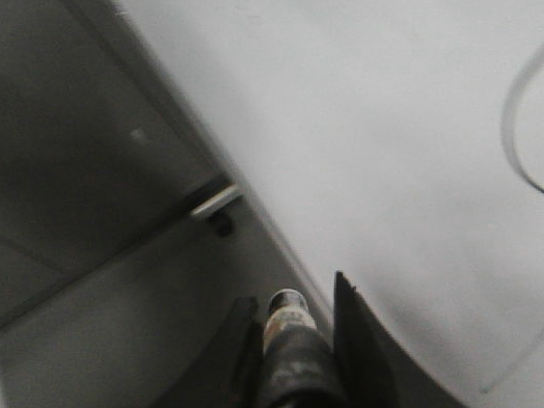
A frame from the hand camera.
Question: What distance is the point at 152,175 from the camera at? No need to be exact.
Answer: 110 cm.

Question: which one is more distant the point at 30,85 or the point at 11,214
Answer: The point at 11,214.

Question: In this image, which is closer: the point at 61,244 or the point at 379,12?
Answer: The point at 379,12.

